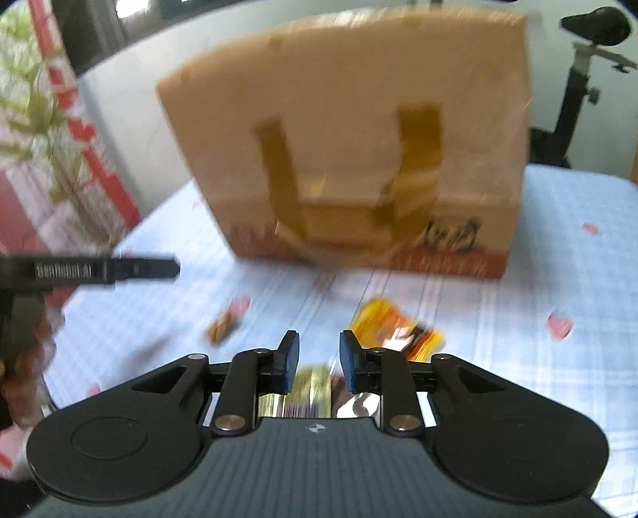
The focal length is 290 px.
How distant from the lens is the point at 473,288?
231 mm

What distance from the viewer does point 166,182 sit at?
3.494ft

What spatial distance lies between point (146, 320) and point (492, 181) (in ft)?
1.212

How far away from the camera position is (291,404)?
186mm

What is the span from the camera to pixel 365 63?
14.8 cm

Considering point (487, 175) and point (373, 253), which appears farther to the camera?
point (373, 253)

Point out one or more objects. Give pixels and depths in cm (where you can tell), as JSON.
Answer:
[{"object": "brown snack", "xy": [223, 324], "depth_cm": 26.0}, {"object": "exercise bike", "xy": [573, 103]}, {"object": "red-and-white patterned sheet", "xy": [60, 138]}, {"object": "yellow-orange packet", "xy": [394, 326], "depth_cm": 21.2}, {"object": "gold foil snack", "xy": [311, 388], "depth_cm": 19.5}]

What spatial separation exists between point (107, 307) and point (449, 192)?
1.445 ft

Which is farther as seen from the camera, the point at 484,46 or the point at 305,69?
the point at 305,69

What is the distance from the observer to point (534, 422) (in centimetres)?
4.6

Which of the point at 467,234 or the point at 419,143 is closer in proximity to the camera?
the point at 419,143

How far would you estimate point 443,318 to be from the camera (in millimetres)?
219

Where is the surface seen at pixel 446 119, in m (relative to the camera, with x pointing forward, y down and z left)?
(0.156, -0.089, -0.080)

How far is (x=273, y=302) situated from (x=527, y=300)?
23.1 cm

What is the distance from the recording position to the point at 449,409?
0.211 ft

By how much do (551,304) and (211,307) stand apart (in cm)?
32.6

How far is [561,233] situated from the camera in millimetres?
242

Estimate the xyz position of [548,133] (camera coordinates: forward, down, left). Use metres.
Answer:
(0.651, -0.410, -0.724)
